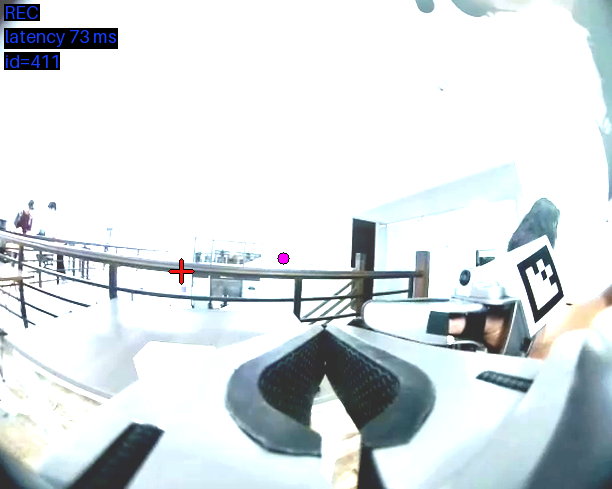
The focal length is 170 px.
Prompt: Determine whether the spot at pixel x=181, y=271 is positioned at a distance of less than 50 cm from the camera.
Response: Nope.

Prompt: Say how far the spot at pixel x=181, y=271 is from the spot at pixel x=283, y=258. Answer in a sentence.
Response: A string stretched from the spot at pixel x=181, y=271 to the spot at pixel x=283, y=258 would measure 538 cm.

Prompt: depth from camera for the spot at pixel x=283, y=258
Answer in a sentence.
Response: From the viewpoint of this photo, the spot at pixel x=283, y=258 is 640 cm away.

